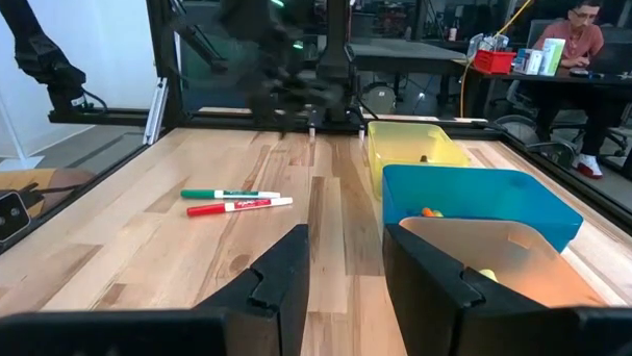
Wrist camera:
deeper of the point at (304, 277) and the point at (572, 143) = The point at (572, 143).
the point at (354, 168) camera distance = 0.6 metres.
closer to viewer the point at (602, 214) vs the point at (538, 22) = The point at (602, 214).
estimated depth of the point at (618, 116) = 2.6 metres.
